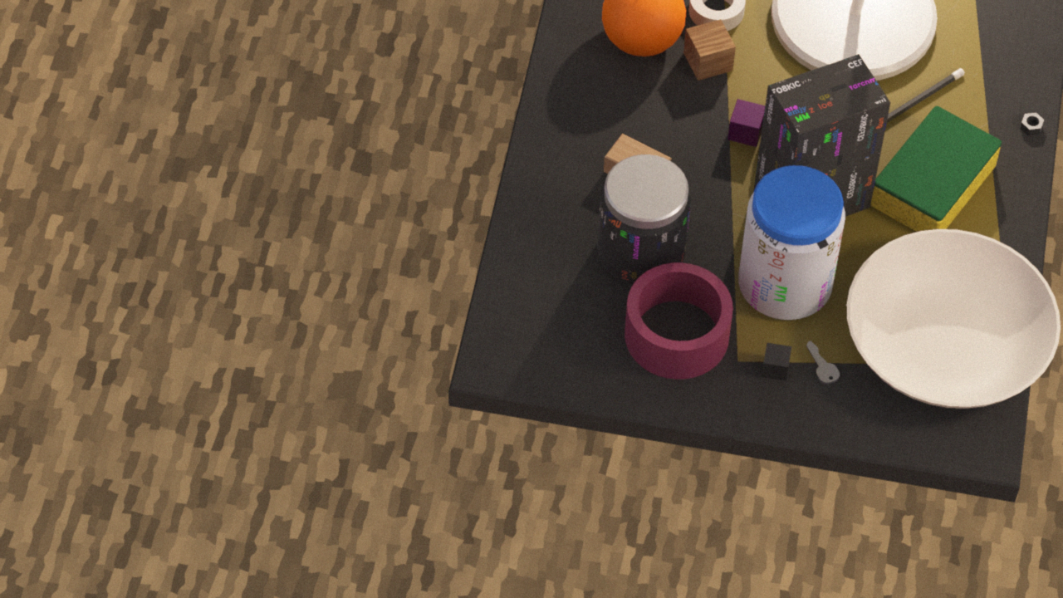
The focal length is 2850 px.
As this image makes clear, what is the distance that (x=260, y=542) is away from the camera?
3402 mm

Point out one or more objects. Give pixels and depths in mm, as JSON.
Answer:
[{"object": "box", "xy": [827, 127], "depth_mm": 2561}]

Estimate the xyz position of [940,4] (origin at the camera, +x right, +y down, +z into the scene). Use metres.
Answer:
(0.409, -0.295, 2.850)

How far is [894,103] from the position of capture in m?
2.78

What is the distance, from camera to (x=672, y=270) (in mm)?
2605

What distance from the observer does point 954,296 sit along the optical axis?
104.18 inches

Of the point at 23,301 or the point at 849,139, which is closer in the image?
the point at 849,139

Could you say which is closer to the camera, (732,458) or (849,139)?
(849,139)

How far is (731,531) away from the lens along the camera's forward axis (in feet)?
11.23

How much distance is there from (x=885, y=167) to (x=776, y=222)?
20.1cm

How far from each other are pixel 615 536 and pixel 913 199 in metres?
0.88

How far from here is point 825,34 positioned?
280.3cm

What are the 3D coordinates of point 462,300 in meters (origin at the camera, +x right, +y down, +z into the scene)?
(-0.087, 0.002, 3.603)

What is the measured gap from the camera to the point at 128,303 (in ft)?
11.79

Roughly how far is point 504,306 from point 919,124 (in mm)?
439

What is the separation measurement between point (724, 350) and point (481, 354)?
0.22 meters

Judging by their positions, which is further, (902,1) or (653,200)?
(902,1)

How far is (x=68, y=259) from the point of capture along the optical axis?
3628 mm
